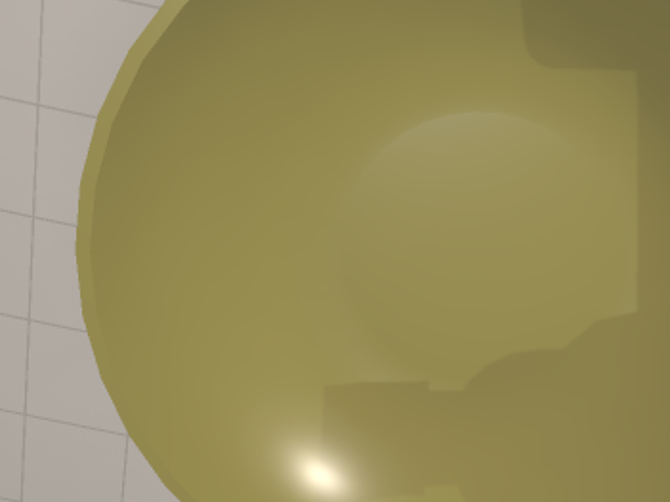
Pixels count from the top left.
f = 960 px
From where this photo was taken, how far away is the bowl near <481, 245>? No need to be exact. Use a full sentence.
The bowl near <481, 245> sits 0.22 metres from the camera.

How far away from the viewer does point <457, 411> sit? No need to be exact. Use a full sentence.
The depth of point <457, 411> is 0.24 metres.

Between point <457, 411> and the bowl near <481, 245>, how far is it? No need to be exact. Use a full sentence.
In the real scene, the bowl near <481, 245> and point <457, 411> are separated by 0.04 metres, point to point.

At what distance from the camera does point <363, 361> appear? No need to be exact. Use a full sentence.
The distance from the camera to point <363, 361> comes out to 0.24 metres.

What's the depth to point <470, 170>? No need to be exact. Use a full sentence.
From the viewpoint of this photo, point <470, 170> is 0.22 metres away.

